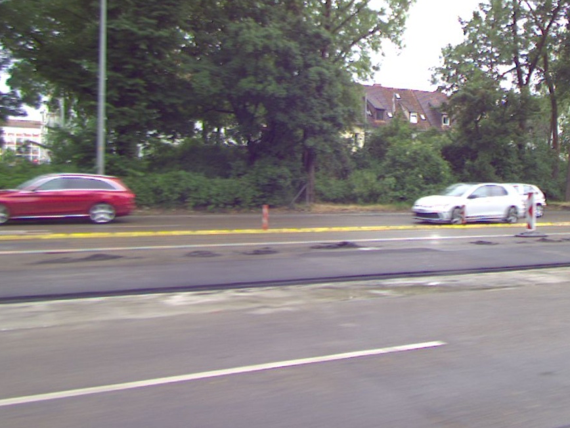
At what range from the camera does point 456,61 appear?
126 feet

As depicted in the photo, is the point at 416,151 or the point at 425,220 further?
the point at 416,151

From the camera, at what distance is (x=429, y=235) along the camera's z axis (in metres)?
16.2

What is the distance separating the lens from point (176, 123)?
2642 centimetres

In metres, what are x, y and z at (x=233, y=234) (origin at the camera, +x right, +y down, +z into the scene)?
(-1.22, 0.47, 15.96)

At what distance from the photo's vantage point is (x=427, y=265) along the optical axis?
36.7 ft

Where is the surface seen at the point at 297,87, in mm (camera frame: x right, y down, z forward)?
(505, -4622, 24519)

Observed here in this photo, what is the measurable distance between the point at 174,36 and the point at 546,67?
23.1m

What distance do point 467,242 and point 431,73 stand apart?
2664 centimetres

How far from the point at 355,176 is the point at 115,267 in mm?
21211

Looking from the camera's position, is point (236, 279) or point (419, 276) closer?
point (236, 279)

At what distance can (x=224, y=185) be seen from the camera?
2498cm

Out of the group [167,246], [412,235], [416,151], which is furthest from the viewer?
[416,151]

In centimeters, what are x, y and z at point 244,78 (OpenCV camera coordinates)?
(-145, -483, 2404)

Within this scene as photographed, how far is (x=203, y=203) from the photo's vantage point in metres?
24.7

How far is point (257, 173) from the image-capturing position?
2559 centimetres

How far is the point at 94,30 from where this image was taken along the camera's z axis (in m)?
24.6

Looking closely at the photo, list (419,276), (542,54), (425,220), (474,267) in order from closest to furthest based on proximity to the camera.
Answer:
(419,276), (474,267), (425,220), (542,54)

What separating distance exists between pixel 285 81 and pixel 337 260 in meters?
14.5

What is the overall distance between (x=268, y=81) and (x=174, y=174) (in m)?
4.77

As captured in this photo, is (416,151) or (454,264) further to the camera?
(416,151)

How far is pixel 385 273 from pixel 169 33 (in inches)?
674

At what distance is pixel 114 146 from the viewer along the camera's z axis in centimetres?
2554
